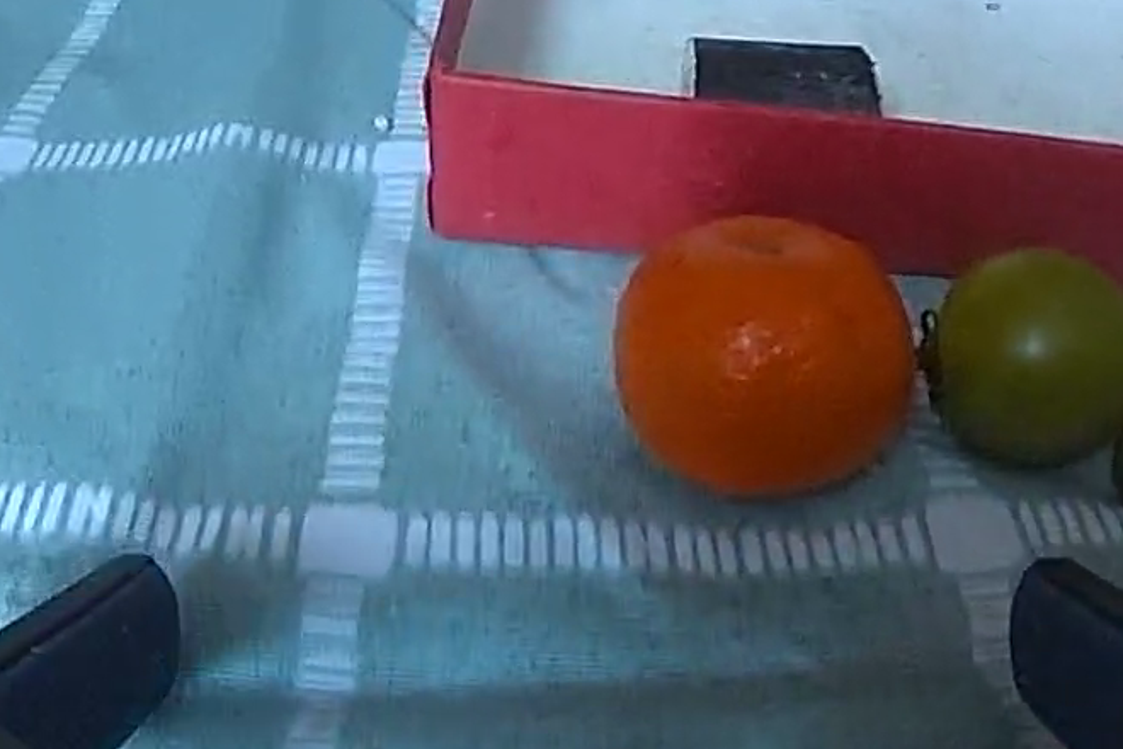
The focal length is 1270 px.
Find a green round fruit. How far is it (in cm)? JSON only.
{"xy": [1040, 353], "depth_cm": 18.0}
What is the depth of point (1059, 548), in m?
0.177
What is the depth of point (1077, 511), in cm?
18.3
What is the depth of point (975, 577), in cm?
17.3
